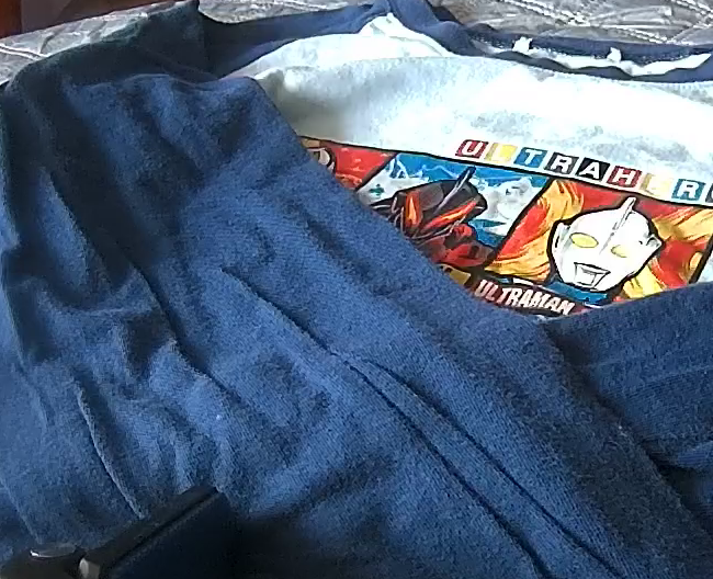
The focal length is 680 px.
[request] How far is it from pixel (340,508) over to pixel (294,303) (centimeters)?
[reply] I'd say 5.4 cm.
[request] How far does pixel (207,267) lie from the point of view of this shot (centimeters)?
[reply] Estimated at 18.3 cm.
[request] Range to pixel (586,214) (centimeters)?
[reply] The depth is 19.4 cm.
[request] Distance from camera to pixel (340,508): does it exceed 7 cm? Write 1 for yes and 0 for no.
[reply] 1
